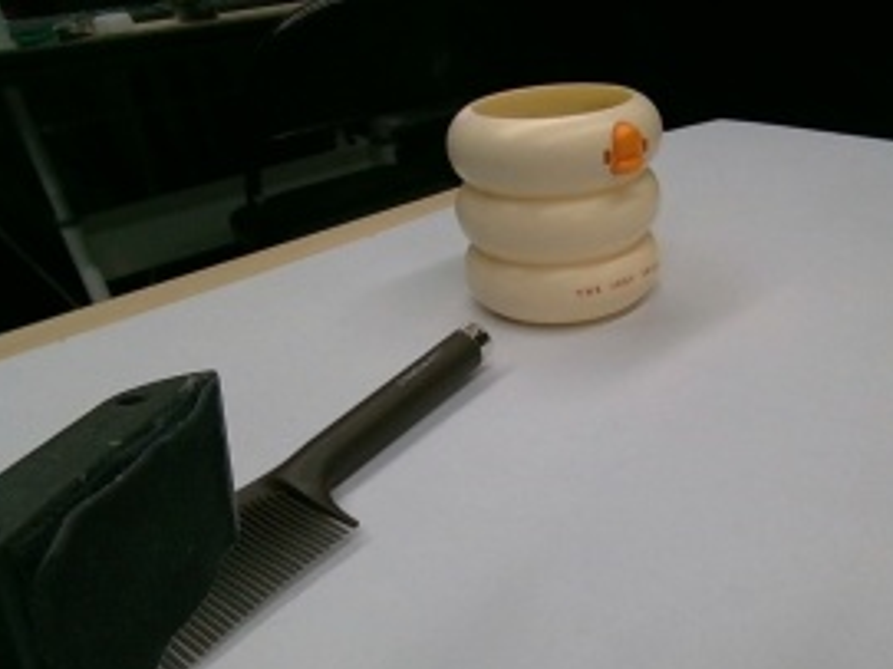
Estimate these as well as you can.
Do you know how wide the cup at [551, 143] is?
0.096 m

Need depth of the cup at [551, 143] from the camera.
0.307 m

